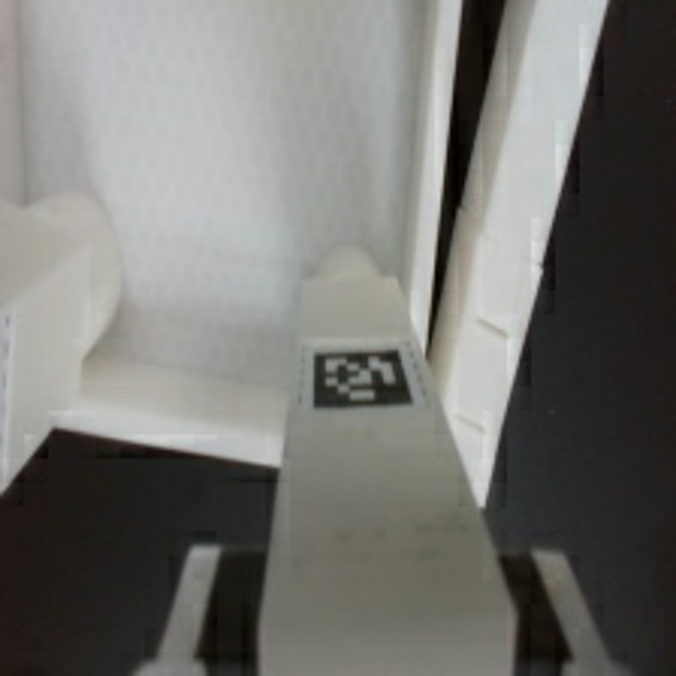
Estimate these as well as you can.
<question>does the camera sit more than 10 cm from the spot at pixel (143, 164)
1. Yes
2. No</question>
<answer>1</answer>
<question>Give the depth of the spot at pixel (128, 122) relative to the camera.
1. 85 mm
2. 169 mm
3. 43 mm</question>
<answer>2</answer>
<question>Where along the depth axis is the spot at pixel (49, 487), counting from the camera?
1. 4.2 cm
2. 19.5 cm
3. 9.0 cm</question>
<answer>2</answer>
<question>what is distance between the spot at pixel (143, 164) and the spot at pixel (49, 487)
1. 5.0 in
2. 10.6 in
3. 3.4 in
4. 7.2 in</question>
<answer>3</answer>
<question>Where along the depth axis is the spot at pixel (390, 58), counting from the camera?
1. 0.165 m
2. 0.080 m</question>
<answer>1</answer>
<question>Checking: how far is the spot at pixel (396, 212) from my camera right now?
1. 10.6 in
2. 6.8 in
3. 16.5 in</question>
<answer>2</answer>
